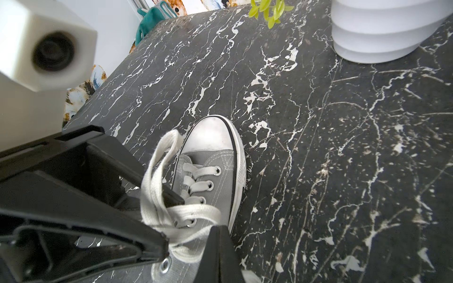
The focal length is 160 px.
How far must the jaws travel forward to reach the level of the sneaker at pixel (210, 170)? 10.0 cm
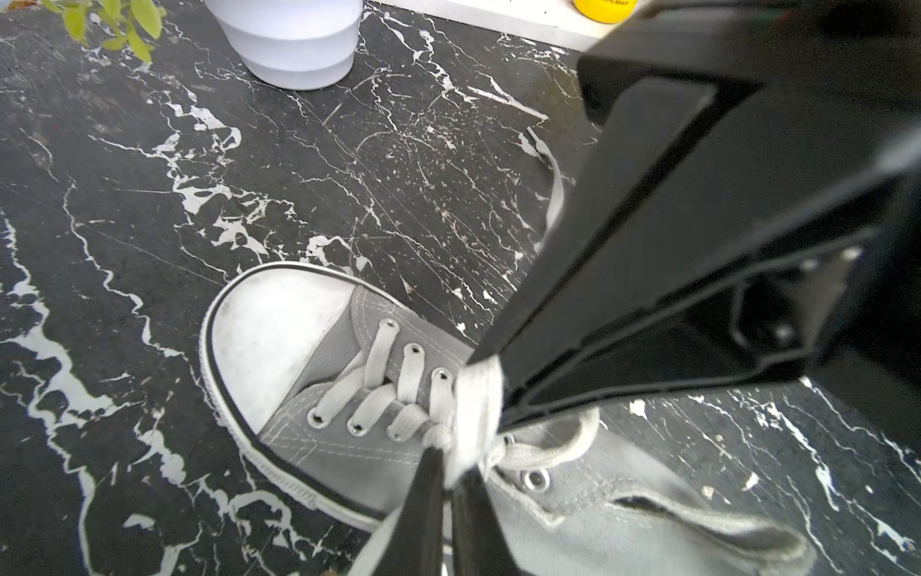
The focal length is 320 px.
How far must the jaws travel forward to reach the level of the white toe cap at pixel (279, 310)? 5.7 cm
